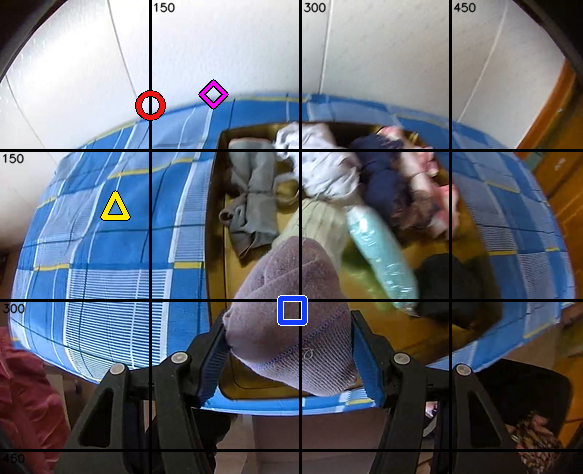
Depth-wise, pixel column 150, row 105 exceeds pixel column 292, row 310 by 25.5 cm.
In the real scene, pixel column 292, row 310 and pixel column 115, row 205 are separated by 33.4 cm, point to point.
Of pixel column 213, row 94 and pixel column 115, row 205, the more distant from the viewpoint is pixel column 213, row 94.
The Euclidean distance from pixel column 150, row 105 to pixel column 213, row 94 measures 15.3 cm.
